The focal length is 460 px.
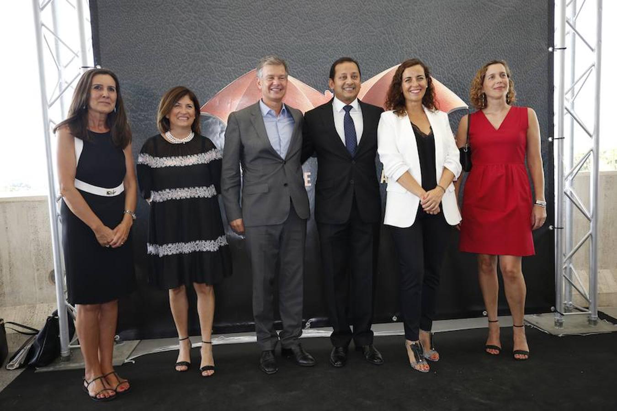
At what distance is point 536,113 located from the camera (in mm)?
3621

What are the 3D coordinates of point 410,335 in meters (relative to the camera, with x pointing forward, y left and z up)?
(2.72, -0.61, -0.77)

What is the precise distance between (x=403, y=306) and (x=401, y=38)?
202 cm

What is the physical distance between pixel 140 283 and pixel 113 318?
0.86m

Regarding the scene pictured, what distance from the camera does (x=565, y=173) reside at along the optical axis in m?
3.54

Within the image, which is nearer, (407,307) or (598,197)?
(407,307)

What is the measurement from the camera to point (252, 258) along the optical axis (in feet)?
9.11

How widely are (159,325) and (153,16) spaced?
228 cm

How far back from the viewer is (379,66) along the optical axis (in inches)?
137

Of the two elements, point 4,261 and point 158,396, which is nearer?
point 158,396

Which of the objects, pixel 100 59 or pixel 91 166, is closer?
pixel 91 166

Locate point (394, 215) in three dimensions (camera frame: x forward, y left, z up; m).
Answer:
(2.61, -0.49, -0.06)

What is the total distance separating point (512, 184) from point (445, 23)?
1459 mm

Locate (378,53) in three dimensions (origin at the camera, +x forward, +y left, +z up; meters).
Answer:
(3.47, -0.53, 1.15)

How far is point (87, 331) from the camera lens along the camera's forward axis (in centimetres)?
249

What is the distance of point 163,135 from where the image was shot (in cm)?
270

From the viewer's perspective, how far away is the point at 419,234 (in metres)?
2.63

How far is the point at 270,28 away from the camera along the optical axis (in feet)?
11.1

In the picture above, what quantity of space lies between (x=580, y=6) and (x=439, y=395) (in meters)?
3.01

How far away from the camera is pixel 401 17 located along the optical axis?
137 inches

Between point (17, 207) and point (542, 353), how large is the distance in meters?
4.02
